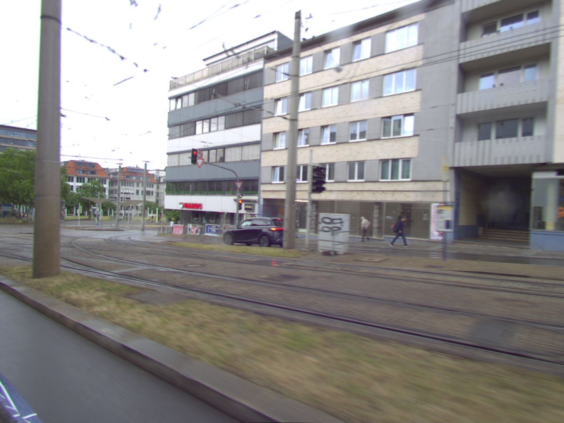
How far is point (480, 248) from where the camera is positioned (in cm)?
1866

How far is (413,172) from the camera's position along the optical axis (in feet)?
71.4

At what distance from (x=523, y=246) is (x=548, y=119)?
6172 millimetres

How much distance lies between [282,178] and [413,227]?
1212 cm

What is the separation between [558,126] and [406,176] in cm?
784

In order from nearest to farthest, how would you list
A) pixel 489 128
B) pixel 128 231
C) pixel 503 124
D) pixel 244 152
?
pixel 503 124, pixel 489 128, pixel 244 152, pixel 128 231

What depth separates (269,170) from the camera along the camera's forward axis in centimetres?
2959

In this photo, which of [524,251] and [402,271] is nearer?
[402,271]

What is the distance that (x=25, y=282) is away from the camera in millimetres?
7391

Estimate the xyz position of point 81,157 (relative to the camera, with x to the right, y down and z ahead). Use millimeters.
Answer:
(-19513, -5117, 34194)

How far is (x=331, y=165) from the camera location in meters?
26.1

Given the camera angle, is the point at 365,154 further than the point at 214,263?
Yes

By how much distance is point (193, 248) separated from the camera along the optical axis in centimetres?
1802

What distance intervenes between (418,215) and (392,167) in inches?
329

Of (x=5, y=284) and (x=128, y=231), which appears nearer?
(x=5, y=284)

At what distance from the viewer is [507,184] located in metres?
25.0

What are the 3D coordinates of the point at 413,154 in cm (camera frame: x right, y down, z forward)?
(814, -345, 2181)

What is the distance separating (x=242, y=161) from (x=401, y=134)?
48.6 ft

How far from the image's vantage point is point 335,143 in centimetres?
2560

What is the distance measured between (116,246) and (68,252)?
4259mm

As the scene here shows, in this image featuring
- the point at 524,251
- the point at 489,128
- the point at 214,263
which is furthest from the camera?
the point at 489,128

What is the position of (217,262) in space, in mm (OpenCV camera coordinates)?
(-2157, 1648, 11752)

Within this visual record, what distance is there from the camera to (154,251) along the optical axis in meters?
16.5
